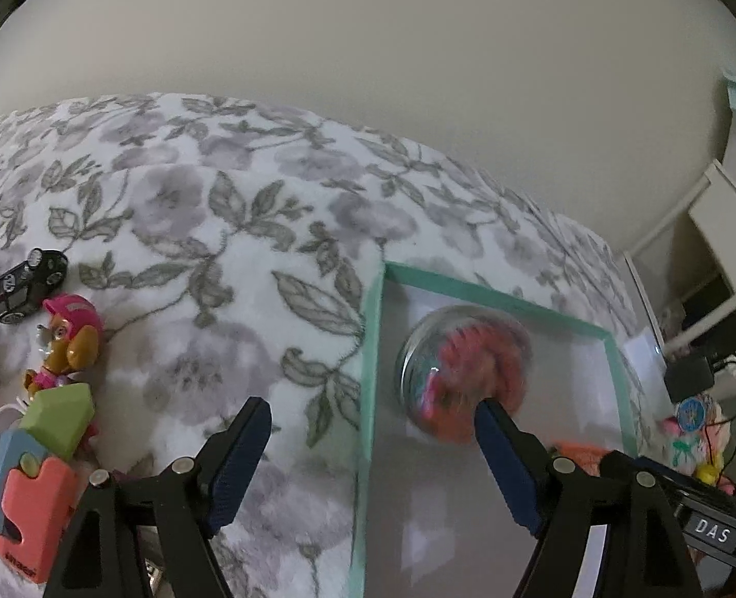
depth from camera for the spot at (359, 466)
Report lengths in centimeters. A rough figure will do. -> About 13 centimeters from the camera.
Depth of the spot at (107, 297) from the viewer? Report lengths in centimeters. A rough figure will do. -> It's roughly 14 centimeters from the lens.
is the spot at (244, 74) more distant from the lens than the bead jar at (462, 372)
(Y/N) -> Y
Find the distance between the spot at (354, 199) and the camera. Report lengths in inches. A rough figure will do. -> Close to 9 inches.
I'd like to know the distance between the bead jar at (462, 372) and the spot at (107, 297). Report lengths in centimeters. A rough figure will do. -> Straight line: 20 centimeters.
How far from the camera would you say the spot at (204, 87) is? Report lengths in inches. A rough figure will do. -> 11 inches or so.
